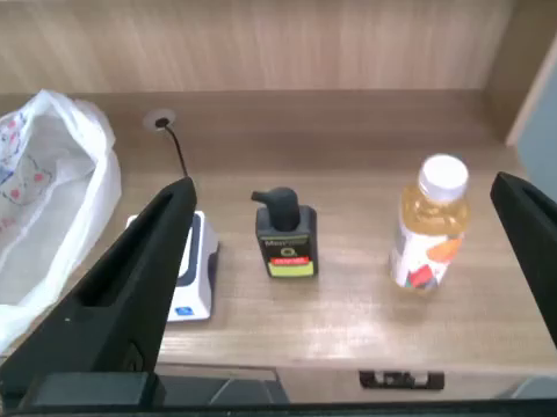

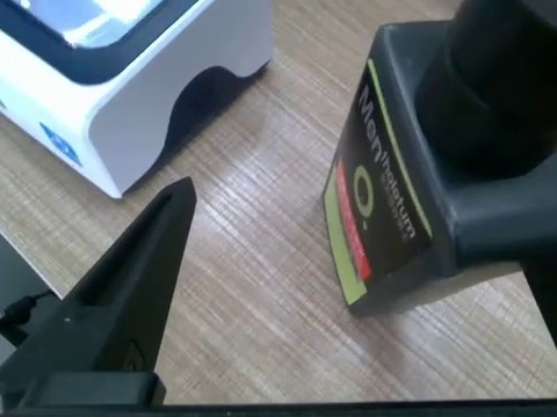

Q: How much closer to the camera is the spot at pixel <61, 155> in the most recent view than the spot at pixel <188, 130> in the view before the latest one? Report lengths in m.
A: 0.500
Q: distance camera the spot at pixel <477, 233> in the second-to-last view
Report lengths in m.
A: 0.502
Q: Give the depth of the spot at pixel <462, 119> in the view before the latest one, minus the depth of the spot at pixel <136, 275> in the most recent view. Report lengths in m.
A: 0.564
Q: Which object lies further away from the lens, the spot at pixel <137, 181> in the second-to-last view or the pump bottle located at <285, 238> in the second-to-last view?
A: spot at pixel <137, 181> in the second-to-last view
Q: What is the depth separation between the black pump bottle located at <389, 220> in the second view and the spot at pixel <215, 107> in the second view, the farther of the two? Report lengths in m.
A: 0.098
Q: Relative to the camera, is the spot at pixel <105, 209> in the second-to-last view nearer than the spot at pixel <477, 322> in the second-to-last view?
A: no
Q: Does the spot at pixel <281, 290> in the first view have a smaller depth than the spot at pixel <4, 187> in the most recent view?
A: no
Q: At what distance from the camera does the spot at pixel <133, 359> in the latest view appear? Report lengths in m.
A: 0.082
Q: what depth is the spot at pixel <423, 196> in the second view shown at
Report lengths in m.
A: 0.082
